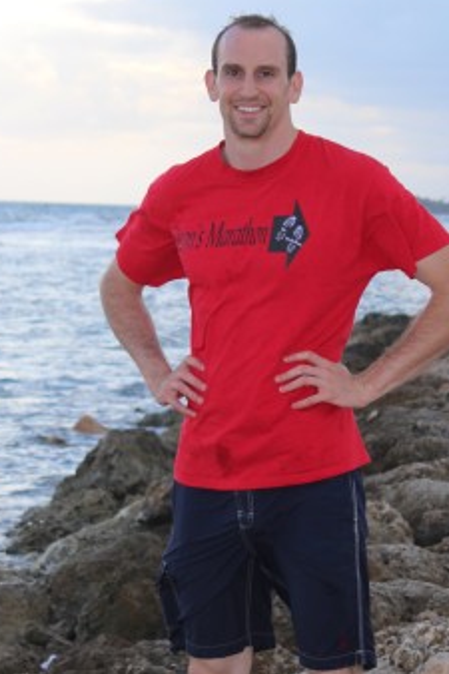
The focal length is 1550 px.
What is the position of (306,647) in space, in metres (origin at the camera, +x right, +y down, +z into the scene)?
(0.19, 0.72, 3.62)

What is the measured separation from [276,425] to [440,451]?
7.26m

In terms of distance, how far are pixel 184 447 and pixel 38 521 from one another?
8.36 m

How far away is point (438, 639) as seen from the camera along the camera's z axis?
5.45m

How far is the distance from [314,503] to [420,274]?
60 centimetres

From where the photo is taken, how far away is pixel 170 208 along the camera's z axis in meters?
3.93

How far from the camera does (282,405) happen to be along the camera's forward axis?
3.64 metres

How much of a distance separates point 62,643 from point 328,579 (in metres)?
4.21

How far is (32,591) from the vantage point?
8439mm

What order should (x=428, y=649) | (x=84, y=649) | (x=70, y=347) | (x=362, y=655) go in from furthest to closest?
(x=70, y=347), (x=84, y=649), (x=428, y=649), (x=362, y=655)

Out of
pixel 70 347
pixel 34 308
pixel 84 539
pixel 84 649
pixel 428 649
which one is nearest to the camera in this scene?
pixel 428 649

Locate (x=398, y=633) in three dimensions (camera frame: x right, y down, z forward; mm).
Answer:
(649, 1107, 5832)

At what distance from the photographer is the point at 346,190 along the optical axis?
12.1 ft

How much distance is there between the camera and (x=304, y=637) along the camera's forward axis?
363 centimetres

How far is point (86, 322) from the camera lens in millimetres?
32089

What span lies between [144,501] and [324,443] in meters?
6.68

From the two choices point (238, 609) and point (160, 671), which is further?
point (160, 671)

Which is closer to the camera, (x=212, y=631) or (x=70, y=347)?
(x=212, y=631)

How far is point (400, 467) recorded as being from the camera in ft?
32.8

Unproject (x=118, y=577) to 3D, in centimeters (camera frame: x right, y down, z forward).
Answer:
(-53, 119, 776)

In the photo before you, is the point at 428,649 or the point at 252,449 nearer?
the point at 252,449

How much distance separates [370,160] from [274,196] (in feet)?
0.82

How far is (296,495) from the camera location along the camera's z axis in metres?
3.64
